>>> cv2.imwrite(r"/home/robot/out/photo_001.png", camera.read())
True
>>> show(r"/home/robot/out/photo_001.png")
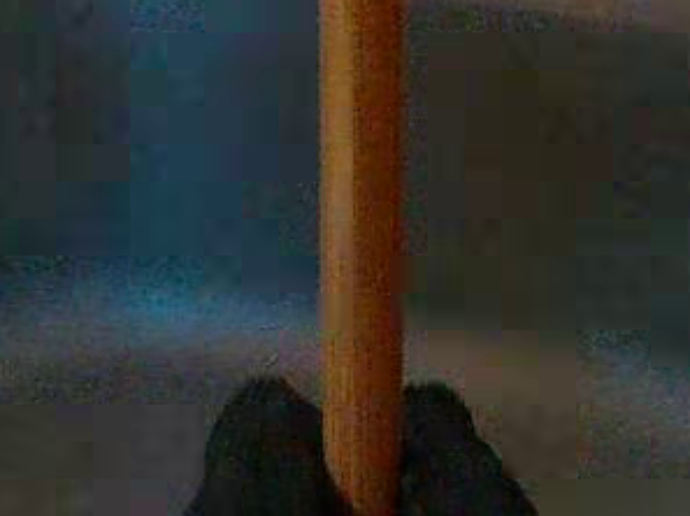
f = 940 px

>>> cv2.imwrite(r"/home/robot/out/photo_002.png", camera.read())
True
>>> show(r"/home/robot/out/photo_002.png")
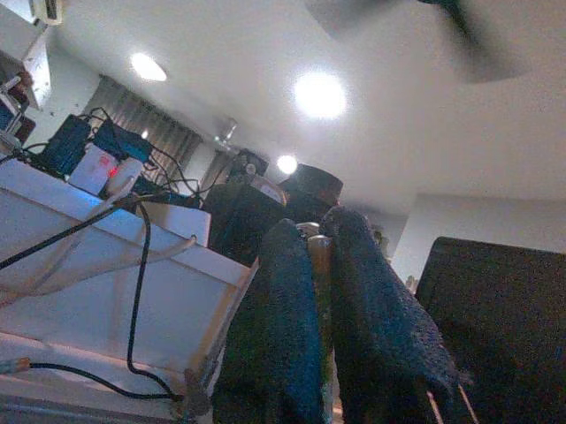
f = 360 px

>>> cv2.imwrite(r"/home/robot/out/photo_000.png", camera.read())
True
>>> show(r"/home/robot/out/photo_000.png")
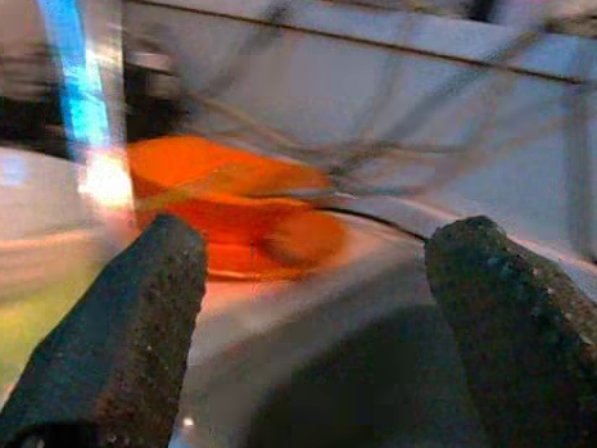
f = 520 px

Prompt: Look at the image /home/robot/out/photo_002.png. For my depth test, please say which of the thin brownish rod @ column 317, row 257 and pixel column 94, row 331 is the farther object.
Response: pixel column 94, row 331

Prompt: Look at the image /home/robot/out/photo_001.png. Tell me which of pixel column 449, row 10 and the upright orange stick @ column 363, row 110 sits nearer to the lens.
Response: upright orange stick @ column 363, row 110

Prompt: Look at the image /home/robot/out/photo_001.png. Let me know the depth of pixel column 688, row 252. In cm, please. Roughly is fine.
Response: 35

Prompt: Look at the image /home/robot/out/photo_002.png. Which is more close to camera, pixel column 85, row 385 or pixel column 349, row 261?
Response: pixel column 349, row 261

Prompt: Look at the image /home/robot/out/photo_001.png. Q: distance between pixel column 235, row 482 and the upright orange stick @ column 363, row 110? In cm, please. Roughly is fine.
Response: 3

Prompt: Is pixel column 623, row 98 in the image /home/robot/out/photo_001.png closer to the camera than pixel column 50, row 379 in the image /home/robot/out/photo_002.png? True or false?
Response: True

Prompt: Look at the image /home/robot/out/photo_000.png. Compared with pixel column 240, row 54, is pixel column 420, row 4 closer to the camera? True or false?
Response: True

